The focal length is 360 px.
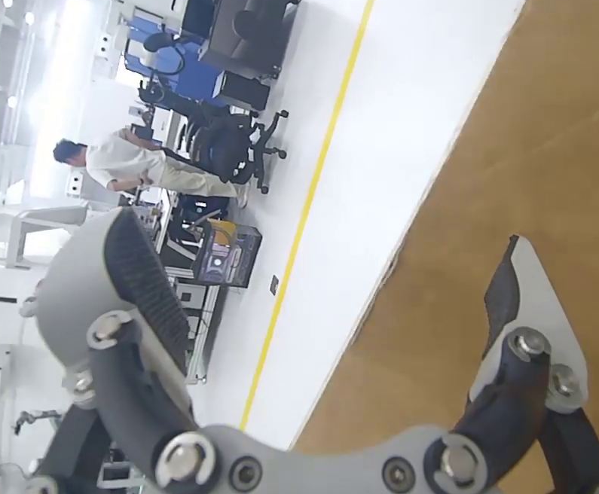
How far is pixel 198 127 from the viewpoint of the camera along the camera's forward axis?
2928 millimetres

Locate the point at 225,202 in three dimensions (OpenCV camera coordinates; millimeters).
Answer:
(-750, -459, 3716)

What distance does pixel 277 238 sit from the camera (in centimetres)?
252.8

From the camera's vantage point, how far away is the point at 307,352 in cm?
193.7

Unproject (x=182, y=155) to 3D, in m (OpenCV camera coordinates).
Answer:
(-1.124, -0.881, 3.482)

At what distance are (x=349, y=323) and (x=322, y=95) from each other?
147.7 cm

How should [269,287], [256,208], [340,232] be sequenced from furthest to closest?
1. [256,208]
2. [269,287]
3. [340,232]

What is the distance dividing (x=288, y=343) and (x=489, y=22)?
1.842m

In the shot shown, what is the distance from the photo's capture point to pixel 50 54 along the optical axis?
5.428 metres

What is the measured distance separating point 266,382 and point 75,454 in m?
2.383

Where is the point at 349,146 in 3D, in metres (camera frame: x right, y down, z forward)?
(0.269, -0.536, 1.880)

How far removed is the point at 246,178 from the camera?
113.54 inches

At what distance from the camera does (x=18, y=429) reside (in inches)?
170.95

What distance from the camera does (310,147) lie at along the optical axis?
2.308m

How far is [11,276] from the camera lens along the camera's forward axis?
18.852 ft

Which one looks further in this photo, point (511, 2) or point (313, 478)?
point (511, 2)

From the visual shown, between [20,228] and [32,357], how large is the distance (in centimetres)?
197.4

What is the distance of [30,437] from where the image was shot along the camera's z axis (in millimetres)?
4735

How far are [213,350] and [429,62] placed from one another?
2.940 meters

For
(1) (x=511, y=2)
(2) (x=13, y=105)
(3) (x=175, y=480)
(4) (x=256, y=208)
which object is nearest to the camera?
(3) (x=175, y=480)

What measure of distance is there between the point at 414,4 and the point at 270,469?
199.1 cm

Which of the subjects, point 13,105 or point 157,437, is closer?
point 157,437

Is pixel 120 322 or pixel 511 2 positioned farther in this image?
pixel 511 2
